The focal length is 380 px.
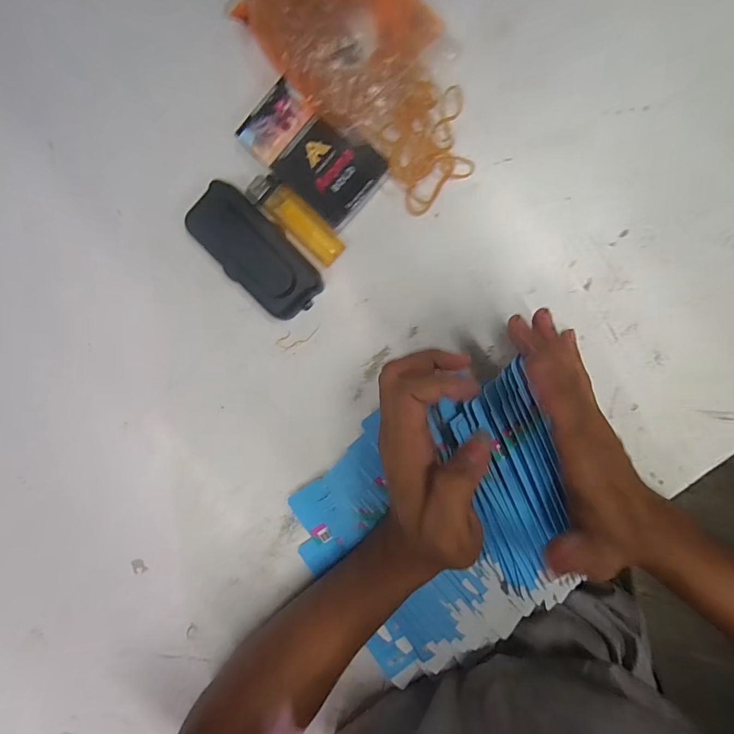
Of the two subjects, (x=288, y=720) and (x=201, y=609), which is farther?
(x=201, y=609)

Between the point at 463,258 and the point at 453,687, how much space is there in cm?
33.8

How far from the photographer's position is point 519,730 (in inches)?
9.75

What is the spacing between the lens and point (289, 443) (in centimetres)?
31.8

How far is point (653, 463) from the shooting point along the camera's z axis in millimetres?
302

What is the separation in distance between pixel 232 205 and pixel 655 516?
1.147ft

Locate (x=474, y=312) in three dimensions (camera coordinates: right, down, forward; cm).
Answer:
(8.3, -4.2, 29.4)

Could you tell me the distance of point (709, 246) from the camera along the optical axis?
28.2cm

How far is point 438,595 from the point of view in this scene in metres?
0.30

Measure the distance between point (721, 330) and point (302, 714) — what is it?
16.57 inches

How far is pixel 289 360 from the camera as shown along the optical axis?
31.0 cm

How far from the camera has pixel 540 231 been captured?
0.939ft

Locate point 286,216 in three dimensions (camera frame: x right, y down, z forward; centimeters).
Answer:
(-6.0, -11.2, 28.5)

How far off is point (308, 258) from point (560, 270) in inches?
7.55

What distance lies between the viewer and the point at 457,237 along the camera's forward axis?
0.29 m

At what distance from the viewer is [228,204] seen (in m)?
0.27

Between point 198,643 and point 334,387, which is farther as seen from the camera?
point 198,643

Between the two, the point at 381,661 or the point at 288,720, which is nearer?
the point at 288,720

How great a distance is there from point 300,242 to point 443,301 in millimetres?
118

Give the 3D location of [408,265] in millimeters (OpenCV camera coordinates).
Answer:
(32, -79, 296)

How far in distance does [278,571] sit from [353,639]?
89 millimetres
